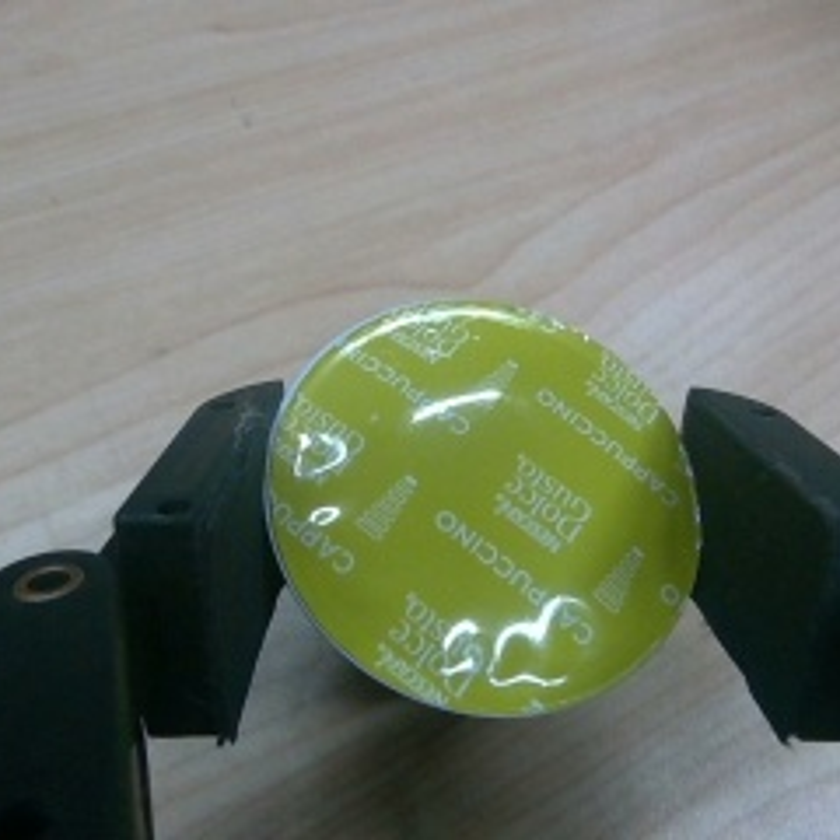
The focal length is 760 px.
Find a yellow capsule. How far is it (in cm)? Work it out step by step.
Position in the image: (481, 505)
Opposite edges: (327, 351), (639, 663)
Apparent size = √((639 − 327)² + (663 − 351)²) = 441 px
Actual size ≈ 4.7 cm
Depth = focal length × actual size ÷ apparent size = 760 × 4.7 ÷ 441 = 8.1 cm
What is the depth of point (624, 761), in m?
0.12
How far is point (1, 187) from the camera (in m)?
0.18
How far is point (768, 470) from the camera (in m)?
0.08
